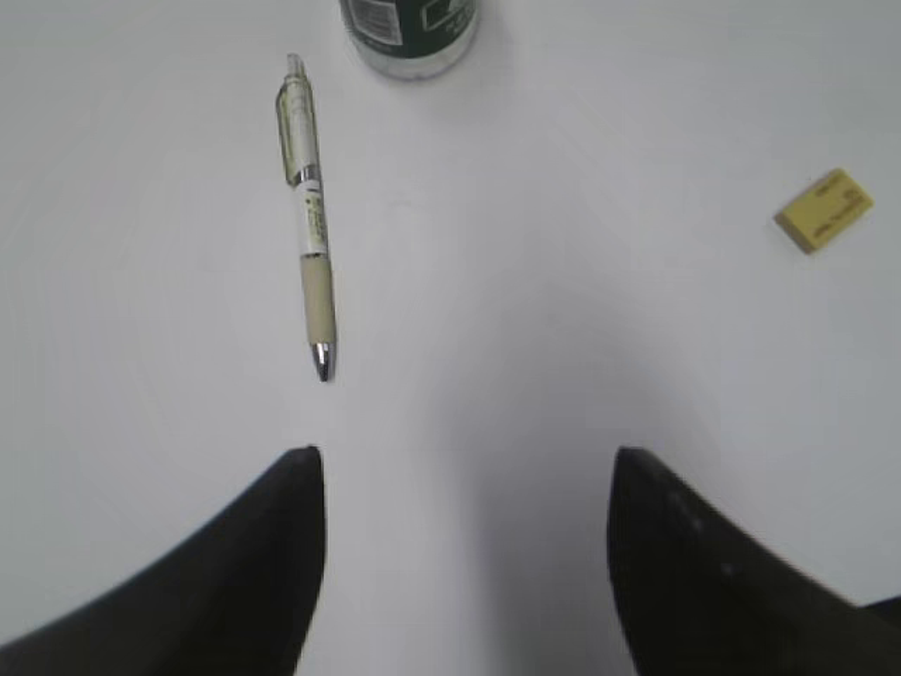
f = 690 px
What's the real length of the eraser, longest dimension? The length of the eraser is about 0.034 meters.
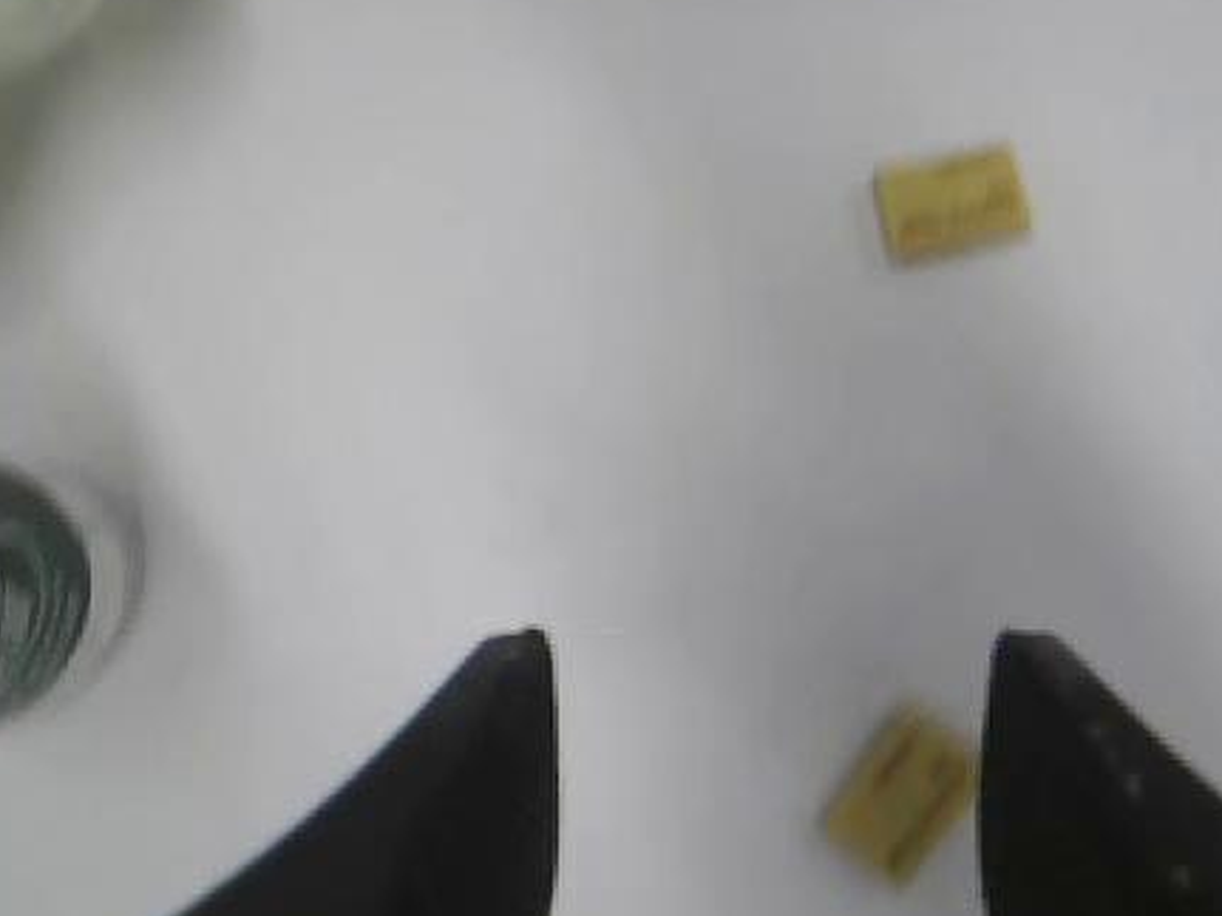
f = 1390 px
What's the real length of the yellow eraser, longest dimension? The length of the yellow eraser is about 0.034 meters.
